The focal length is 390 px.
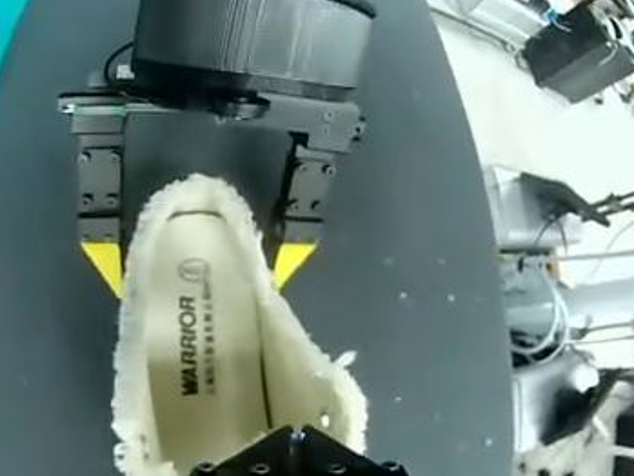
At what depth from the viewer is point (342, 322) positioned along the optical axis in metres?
0.243

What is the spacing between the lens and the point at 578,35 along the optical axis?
138.0 cm

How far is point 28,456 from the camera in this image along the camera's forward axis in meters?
0.147

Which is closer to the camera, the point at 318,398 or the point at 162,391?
the point at 318,398

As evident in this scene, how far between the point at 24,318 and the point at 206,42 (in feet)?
0.626

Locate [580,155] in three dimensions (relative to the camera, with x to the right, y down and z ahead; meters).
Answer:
(1.571, -0.554, 1.878)

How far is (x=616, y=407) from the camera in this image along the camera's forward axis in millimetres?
1376

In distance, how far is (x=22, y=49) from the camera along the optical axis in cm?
20.5

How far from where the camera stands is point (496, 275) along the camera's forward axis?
31.2 cm

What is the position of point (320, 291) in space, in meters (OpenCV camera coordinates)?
(0.002, 0.034, 0.243)

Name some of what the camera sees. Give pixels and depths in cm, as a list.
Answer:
- shoe [224, 373]: 17.8 cm

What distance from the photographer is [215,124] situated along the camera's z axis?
247mm

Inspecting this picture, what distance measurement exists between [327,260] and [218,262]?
0.271ft

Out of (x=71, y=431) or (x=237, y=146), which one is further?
(x=237, y=146)

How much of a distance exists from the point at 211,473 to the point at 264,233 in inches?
6.87

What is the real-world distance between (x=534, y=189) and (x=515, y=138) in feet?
2.552

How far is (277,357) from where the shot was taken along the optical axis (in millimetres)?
164

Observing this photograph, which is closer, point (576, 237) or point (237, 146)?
point (237, 146)
